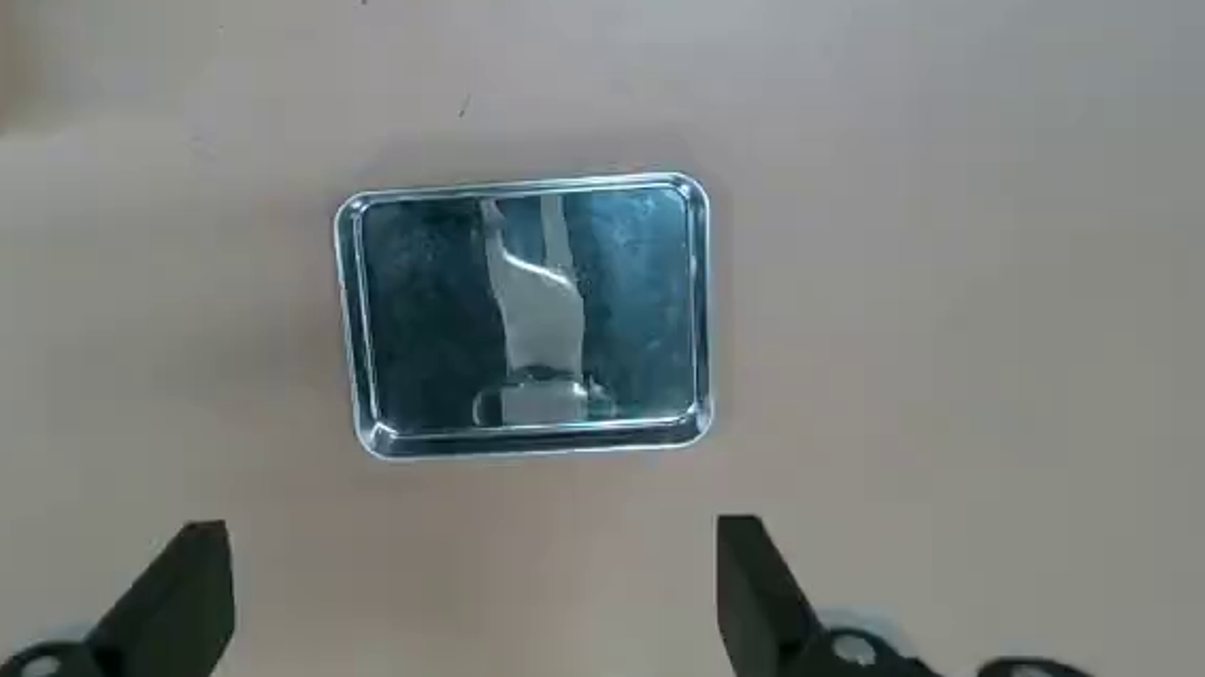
Input: how wide would u say the metal tray is
A) 4.9 in
B) 47.6 in
C) 10.5 in
D) 22.3 in
Output: C) 10.5 in
Input: the depth at the metal tray?
A) 23.9 in
B) 37.5 in
Output: A) 23.9 in
